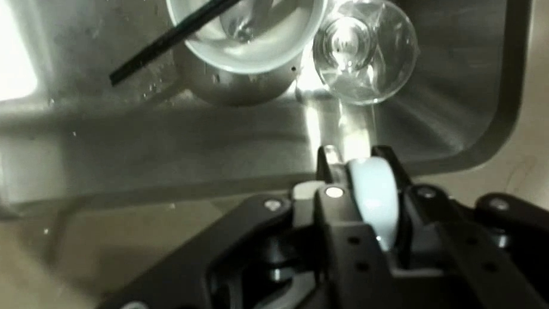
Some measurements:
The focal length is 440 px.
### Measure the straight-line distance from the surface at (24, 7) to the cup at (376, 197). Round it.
Approx. 36 cm.

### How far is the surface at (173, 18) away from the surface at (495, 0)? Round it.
Approx. 20 cm.

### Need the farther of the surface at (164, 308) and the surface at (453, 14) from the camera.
The surface at (453, 14).

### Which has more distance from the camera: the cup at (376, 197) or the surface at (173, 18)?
The surface at (173, 18).

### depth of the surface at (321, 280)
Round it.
Approx. 11 cm.

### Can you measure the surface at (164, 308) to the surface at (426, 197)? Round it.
Approx. 8 cm.

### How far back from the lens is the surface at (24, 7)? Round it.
Approx. 36 cm.

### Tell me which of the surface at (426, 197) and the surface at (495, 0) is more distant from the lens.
The surface at (495, 0).

